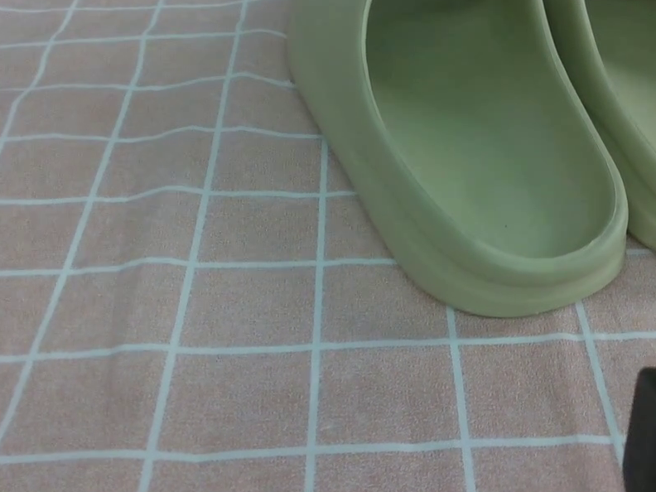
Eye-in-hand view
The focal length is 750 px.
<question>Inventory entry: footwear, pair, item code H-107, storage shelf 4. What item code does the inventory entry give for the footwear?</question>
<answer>The inventory entry gives the item code H-107.</answer>
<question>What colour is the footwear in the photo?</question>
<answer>Pale green</answer>
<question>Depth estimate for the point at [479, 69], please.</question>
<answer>13.3 inches</answer>
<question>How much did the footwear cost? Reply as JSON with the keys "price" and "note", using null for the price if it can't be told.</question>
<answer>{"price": null, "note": "The photo does not show what the footwear cost."}</answer>
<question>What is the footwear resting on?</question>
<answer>A cloth with a grid pattern</answer>
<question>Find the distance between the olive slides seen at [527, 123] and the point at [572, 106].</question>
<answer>0.8 inches</answer>
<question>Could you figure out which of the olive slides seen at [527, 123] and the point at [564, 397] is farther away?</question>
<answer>The olive slides seen at [527, 123]</answer>
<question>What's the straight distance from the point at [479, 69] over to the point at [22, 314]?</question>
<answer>8.5 inches</answer>
